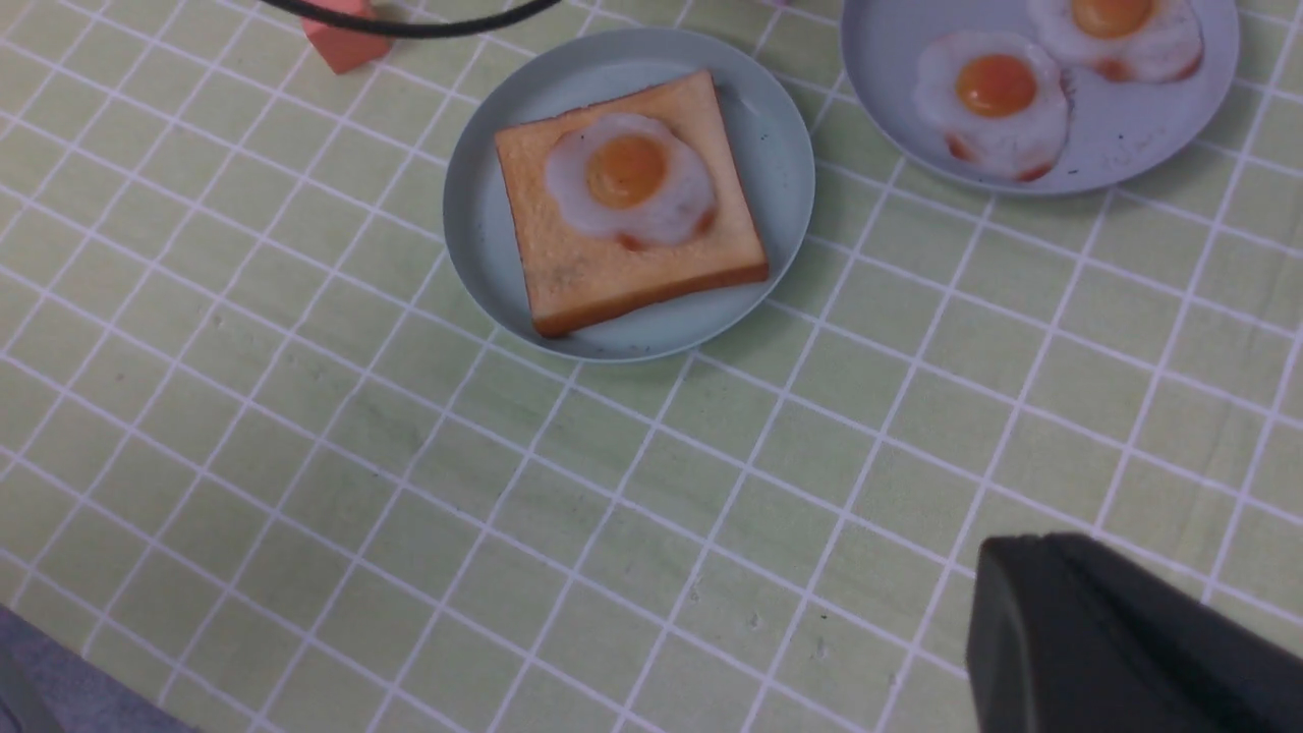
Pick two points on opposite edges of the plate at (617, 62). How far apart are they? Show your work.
Physical size ~ 18.6 cm
Edges: (444, 195), (813, 195)
Apparent size = 813 - 444 = 369 px
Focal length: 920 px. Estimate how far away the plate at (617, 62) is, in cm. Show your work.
Distance = focal length * physical size / apparent size = 920 * 18.6 / 369 = 46.4 cm
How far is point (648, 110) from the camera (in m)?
0.47
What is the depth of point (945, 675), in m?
0.38
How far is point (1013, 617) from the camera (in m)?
0.09
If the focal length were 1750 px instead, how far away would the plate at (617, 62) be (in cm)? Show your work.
Distance = focal length * physical size / apparent size = 1750 * 18.6 / 369 = 88.2 cm
